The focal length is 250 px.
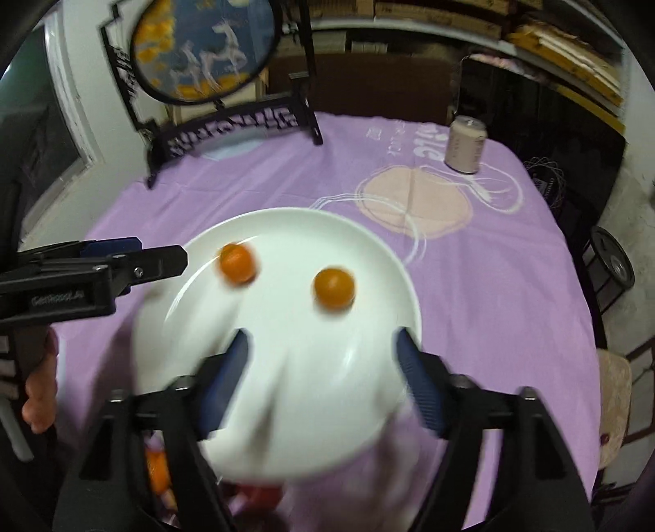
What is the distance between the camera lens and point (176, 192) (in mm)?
377

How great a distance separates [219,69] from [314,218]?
38.1cm

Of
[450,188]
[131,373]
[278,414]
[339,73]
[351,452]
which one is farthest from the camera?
[339,73]

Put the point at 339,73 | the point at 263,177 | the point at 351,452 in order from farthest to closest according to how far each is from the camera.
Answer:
the point at 339,73 → the point at 263,177 → the point at 351,452

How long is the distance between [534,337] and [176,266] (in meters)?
0.307

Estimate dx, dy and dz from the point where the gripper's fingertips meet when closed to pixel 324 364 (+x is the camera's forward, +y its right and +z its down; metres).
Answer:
(0.062, -0.001, 0.041)

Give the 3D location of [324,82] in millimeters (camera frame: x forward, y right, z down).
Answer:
(898, 0, -817)

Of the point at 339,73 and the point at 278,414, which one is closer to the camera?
the point at 278,414

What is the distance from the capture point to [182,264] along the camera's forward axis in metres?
0.138

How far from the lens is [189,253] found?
0.246m

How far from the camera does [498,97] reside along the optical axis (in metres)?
1.867

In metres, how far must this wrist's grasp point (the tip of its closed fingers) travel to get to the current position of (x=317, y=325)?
0.085

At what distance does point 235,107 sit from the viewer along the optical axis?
1.335 feet

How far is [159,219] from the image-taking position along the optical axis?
0.334 m

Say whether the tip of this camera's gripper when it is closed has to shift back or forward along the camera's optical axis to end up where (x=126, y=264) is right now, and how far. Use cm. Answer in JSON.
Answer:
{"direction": "back", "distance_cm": 3.2}

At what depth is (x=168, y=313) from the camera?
0.219m

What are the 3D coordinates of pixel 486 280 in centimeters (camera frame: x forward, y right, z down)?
(22.5, 17.1, 1.3)

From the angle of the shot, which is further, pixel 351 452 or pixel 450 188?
pixel 450 188

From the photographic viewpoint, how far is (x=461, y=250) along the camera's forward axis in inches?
9.94

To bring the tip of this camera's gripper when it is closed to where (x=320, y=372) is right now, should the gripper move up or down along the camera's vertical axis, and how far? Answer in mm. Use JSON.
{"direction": "down", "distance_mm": 47}

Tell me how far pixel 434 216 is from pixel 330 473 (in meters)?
0.294

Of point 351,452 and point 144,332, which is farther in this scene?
point 144,332

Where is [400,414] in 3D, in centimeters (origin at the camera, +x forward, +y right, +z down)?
(16.3, 5.8, 11.3)

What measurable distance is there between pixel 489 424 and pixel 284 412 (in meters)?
0.151

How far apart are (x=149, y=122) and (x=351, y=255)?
517 millimetres

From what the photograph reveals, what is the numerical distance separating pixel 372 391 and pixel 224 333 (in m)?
0.138

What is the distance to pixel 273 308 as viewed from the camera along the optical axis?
0.741 feet
